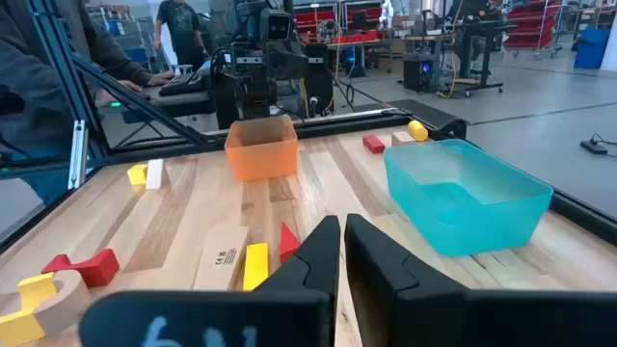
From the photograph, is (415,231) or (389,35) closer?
(415,231)

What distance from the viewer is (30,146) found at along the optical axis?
0.72m

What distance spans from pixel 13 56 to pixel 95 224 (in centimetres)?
45.6

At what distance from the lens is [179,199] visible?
0.51m

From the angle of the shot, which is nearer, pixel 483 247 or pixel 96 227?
pixel 483 247

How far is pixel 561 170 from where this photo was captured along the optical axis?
211.2 cm

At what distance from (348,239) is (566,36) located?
19.645ft

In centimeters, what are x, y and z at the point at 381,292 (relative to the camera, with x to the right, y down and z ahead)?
(1.4, 2.4, 6.4)

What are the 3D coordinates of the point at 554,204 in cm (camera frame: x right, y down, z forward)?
(31.1, 3.7, 39.5)

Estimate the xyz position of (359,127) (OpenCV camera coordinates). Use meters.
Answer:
(0.119, -0.118, 0.770)

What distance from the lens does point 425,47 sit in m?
3.86

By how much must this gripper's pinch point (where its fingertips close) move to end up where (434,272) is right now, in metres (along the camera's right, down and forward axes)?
(0.015, 0.002, -0.044)

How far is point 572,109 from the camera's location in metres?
3.19

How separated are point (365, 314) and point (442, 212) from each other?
0.27 metres

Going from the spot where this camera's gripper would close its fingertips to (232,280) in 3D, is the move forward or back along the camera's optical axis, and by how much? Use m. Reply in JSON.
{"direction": "forward", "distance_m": 0.216}

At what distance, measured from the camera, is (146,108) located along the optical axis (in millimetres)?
672

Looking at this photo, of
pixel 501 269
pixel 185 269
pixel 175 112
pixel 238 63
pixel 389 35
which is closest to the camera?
pixel 501 269

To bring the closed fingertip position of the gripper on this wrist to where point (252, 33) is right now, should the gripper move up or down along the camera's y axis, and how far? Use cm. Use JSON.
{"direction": "up", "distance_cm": 27.7}

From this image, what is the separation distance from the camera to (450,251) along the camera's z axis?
334mm

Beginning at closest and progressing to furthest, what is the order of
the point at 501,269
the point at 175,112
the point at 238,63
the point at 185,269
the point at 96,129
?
the point at 501,269
the point at 185,269
the point at 238,63
the point at 96,129
the point at 175,112

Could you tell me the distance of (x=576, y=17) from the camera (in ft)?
13.81

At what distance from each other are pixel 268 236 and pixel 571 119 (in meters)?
3.65

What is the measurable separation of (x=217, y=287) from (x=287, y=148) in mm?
285

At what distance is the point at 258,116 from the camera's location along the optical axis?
0.69 m

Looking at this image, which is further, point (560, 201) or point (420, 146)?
point (420, 146)

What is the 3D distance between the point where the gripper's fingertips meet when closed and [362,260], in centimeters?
3.2

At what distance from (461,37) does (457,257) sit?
14.045ft
